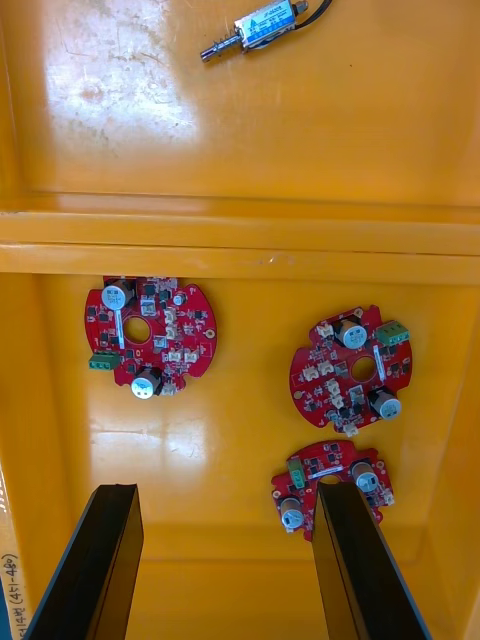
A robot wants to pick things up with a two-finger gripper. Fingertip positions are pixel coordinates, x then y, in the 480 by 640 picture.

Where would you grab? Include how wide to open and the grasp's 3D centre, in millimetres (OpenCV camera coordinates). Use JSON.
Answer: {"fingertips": [[279, 378], [402, 391]], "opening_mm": 90, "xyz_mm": [79, 53, 281]}

